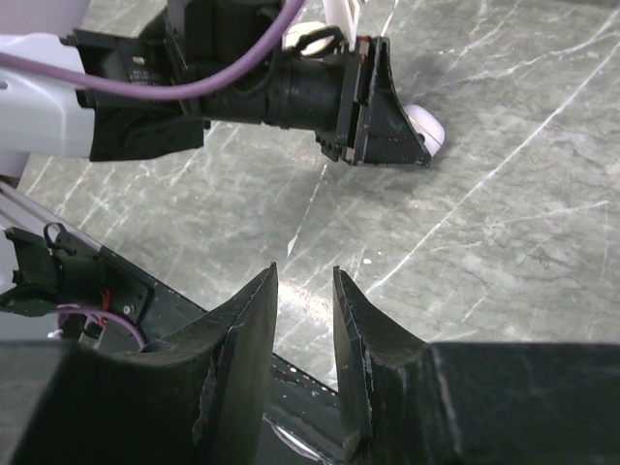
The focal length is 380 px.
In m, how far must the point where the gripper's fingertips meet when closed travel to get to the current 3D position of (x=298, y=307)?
0.270

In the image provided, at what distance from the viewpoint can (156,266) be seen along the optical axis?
0.491 metres

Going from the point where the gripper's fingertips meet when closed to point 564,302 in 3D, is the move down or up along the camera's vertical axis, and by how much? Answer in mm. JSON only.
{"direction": "down", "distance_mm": 43}

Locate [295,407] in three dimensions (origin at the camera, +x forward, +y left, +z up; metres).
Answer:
(0.395, 0.022, -0.184)

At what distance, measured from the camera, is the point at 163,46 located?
264 millimetres

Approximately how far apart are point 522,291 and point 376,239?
0.140 metres

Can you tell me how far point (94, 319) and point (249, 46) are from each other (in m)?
0.449

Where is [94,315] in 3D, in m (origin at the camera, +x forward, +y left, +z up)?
(0.505, 0.298, -0.114)

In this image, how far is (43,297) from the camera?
415 millimetres

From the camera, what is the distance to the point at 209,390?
0.196 ft

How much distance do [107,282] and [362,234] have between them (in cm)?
35.3

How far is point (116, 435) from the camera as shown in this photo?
40 millimetres

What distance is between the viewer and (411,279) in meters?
0.371

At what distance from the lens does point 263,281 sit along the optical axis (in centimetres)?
12.6

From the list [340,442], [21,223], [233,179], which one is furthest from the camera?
[21,223]

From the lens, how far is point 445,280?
36.0 centimetres

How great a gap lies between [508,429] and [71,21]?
816mm

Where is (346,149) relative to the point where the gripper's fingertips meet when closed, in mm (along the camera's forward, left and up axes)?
(162, -29, 84)

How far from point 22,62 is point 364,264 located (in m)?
0.307

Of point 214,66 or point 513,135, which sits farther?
point 513,135

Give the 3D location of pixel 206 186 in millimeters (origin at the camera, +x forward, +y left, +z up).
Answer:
(477, 138, 55)

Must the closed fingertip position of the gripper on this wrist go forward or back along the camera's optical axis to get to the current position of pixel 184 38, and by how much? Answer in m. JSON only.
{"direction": "forward", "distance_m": 0.075}

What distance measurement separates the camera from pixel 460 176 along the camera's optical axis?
14.41 inches

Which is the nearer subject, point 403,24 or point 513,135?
point 513,135

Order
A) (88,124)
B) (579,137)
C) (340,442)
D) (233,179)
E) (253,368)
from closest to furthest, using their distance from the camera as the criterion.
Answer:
(253,368), (88,124), (579,137), (340,442), (233,179)

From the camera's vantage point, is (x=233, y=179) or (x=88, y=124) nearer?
(x=88, y=124)

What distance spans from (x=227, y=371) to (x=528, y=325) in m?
0.333
